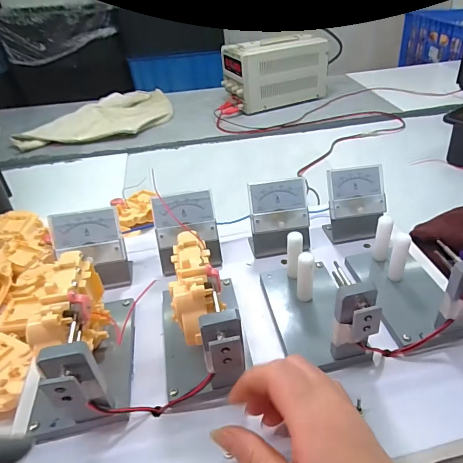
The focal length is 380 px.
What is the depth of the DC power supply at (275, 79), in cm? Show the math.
Edge pixels: (222, 81), (327, 66)
Actual size ≈ 28.6 cm
Size in the image = √((327 - 222)² + (81 - 66)²) = 106 px
Distance from the camera = focal length × actual size / size in the image = 380 × 28.6 / 106 = 102.5 cm
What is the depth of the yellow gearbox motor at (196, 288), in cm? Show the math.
Edge pixels: (183, 231), (200, 345)
Actual size ≈ 9.1 cm
Size in the image = √((200 - 183)² + (345 - 231)²) = 115 px
Distance from the camera = focal length × actual size / size in the image = 380 × 9.1 / 115 = 30.1 cm
